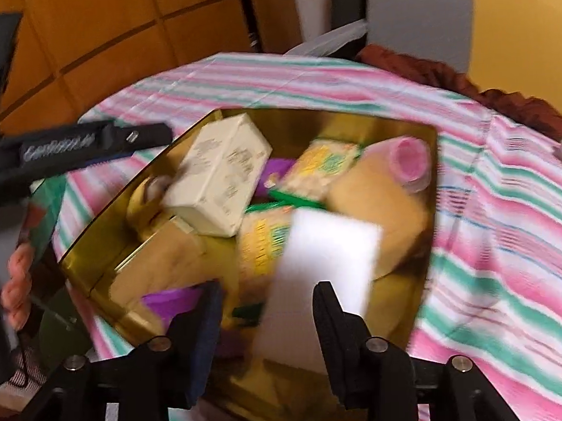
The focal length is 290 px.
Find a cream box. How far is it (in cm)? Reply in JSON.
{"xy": [221, 174], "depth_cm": 23.2}
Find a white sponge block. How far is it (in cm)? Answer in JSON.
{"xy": [325, 259], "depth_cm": 16.7}
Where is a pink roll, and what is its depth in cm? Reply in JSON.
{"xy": [409, 160], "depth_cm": 20.4}
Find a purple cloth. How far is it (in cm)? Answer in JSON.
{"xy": [168, 300], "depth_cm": 17.6}
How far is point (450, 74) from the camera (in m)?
0.428
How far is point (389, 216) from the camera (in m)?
0.192
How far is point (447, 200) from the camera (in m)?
0.237
